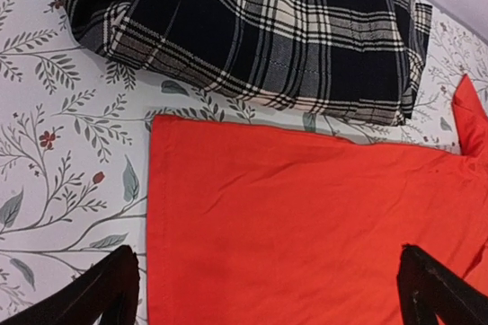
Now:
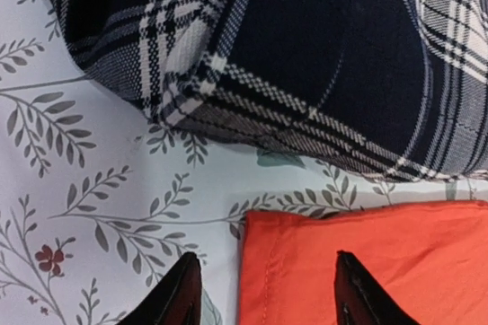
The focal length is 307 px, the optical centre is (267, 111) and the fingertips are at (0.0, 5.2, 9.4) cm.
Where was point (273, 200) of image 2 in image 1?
[170, 112]
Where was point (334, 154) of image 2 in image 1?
[184, 67]
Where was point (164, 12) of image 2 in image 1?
[114, 10]
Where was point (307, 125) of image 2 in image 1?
[164, 46]
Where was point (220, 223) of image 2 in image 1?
[140, 121]
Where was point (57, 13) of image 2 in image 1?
[67, 15]
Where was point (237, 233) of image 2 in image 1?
[149, 128]
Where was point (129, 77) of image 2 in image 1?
[99, 36]
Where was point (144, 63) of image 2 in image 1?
[105, 29]
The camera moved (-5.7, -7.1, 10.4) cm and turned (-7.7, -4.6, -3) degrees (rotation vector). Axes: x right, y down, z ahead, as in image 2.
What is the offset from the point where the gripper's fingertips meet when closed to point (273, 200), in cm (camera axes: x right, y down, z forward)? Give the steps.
Match in image 1: (170, 112)
Lens distortion: small
Without the rotation = (170, 112) rotated by (7.7, 4.6, 3) degrees = (197, 67)
Shift in y = 67 - 200 = -133 px
Pixels from centre = 67 - 111 = -44 px
Depth = (focal length * move down - pixels from centre * move ahead) / shift = (307 * (-7.1) - (-44) * 10.4) / (-133) = (-2179.7 - (-457.6)) / (-133) = -1722.1 / (-133) = 12.9 cm
Right of the camera ≈ 0.3 cm
Down from the camera ≈ 3.9 cm
Offset = (right, down, depth) - fingertips = (0.3, 3.9, 12.9) - (0.0, 5.2, 9.4) = (0.3, -1.3, 3.5) cm
Would the fingertips close on that exact spot? no
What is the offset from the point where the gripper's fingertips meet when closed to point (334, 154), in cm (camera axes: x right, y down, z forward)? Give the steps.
Match in image 1: (184, 67)
Lens distortion: small
Without the rotation = (184, 67) rotated by (7.7, 4.6, 3) degrees = (211, 21)
Shift in y = 21 - 154 = -133 px
Pixels from centre = 21 - 111 = -90 px
Depth = (focal length * move down - pixels from centre * move ahead) / shift = (307 * (-7.1) - (-90) * 10.4) / (-133) = (-2179.7 - (-936)) / (-133) = -1243.7 / (-133) = 9.4 cm
Right of the camera = (x - centre x) * depth / focal length = (334 - 267) * 9.4 / 307 = 2.1 cm
Down from the camera = (y - centre y) * depth / focal length = (154 - 111) * 9.4 / 307 = 1.3 cm
Offset = (right, down, depth) - fingertips = (2.1, 1.3, 9.4) - (0.0, 5.2, 9.4) = (2.1, -3.9, 0.0) cm
Would the fingertips close on that exact spot? no
